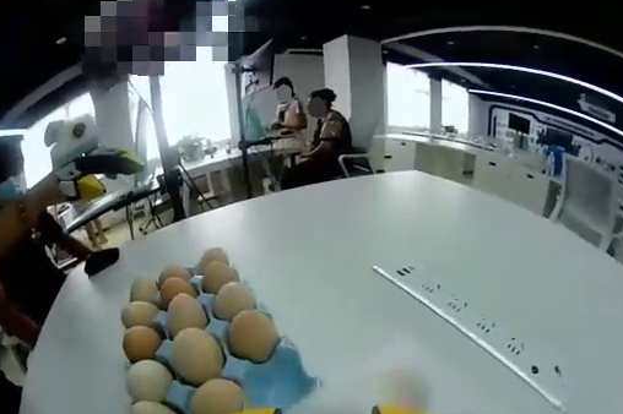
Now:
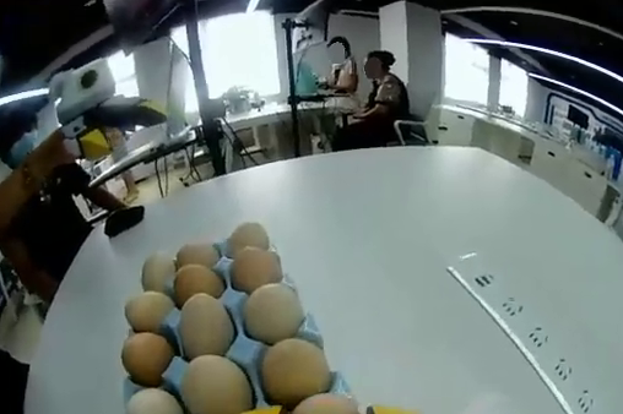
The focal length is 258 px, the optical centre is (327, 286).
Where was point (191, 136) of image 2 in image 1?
[155, 184]
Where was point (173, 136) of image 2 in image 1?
[140, 184]
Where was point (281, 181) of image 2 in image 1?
[241, 219]
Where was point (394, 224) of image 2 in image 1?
[329, 242]
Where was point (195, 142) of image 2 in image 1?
[158, 190]
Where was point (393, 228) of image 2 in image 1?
[328, 245]
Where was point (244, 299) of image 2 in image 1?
[214, 299]
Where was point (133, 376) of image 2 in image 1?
[131, 359]
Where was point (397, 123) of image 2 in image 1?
[342, 157]
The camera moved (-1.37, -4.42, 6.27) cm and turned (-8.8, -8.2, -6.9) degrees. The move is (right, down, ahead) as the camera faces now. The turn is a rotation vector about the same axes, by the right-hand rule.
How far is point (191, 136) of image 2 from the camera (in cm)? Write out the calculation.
Same point in image 1: (155, 184)
Lens distortion: too large to triangulate
Depth by eye ≈ 53.8 cm
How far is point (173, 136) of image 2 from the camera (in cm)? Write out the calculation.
Same point in image 1: (140, 184)
Lens distortion: too large to triangulate
Depth by eye ≈ 44.8 cm
